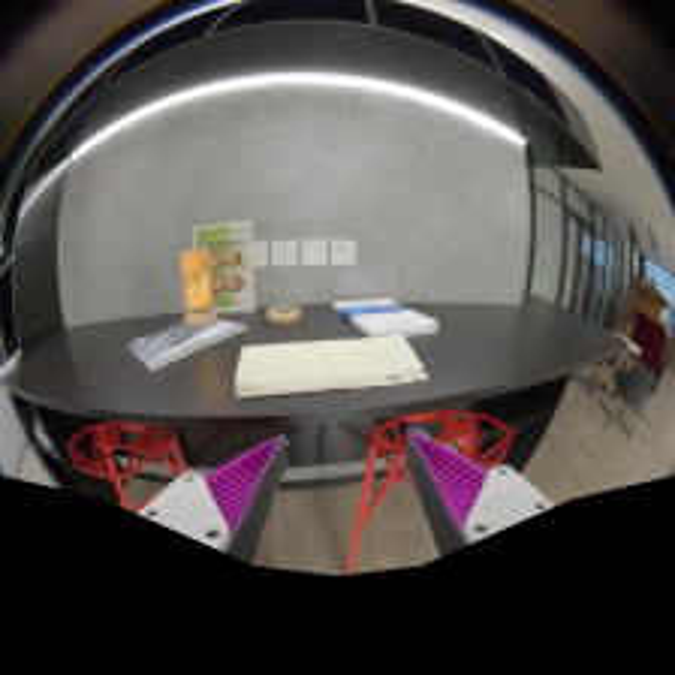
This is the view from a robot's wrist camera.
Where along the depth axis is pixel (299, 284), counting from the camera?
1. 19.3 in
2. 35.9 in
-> 2
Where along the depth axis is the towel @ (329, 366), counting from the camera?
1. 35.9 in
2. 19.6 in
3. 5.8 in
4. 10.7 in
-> 2
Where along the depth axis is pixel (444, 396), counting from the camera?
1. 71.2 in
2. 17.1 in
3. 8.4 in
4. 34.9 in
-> 2
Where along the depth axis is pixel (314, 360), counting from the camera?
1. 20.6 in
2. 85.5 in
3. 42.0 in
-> 1
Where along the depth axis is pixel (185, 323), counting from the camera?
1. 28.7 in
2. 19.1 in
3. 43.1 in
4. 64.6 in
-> 1
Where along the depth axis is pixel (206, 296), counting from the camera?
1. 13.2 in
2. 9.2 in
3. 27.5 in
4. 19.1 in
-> 3
